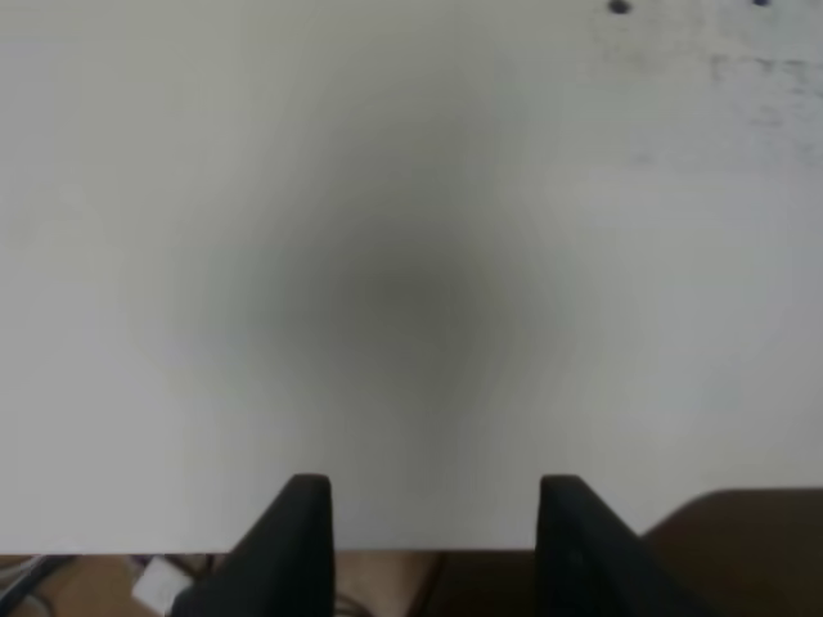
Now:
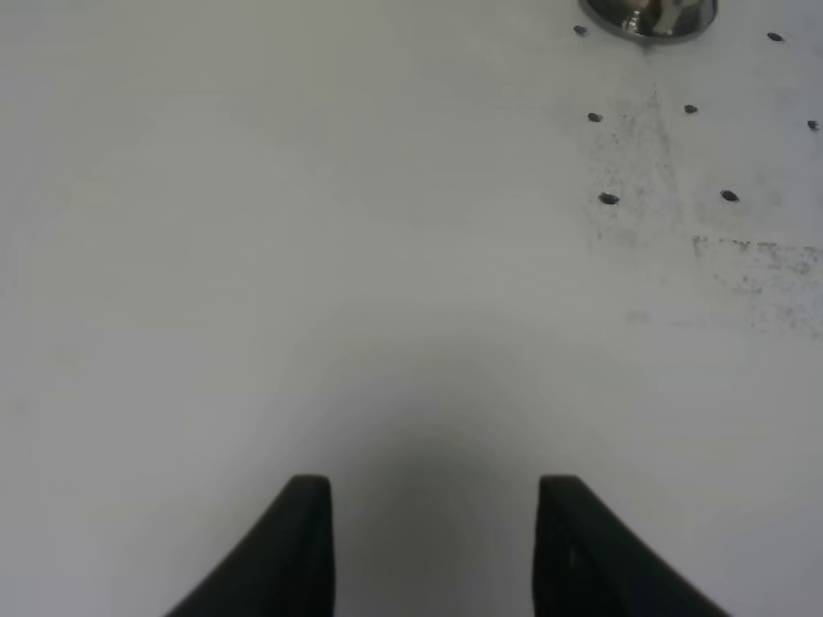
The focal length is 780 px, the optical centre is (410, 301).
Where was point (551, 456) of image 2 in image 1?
[527, 363]
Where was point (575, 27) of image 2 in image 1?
out of view
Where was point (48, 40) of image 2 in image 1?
out of view
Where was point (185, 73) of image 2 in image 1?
out of view
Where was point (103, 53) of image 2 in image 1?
out of view
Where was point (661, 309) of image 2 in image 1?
[659, 178]
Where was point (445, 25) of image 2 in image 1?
out of view
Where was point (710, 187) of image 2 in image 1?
[733, 6]
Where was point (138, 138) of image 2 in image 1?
out of view
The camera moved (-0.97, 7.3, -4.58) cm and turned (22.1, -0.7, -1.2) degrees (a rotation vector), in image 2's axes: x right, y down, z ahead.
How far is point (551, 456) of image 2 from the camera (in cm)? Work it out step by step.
Same point in image 1: (527, 363)
Lens distortion: small
Corrected for the turn = (527, 363) rotated by (-22.1, 0.7, 1.2) degrees = (546, 696)
Parallax in y = 696 − 456 = 240 px
Pixels from centre = 696 − 301 = 395 px
Depth = (focal length × move down − pixels from centre × move ahead) ÷ parallax = (780 × 7.3 − 395 × (-4.58)) ÷ 240 = (5694 − (-1809.1)) ÷ 240 = 7503.1 ÷ 240 = 31.3 cm
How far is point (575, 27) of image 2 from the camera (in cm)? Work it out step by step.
Same point in image 1: out of view, so can't triangulate
Depth by eye ≈ 49.2 cm
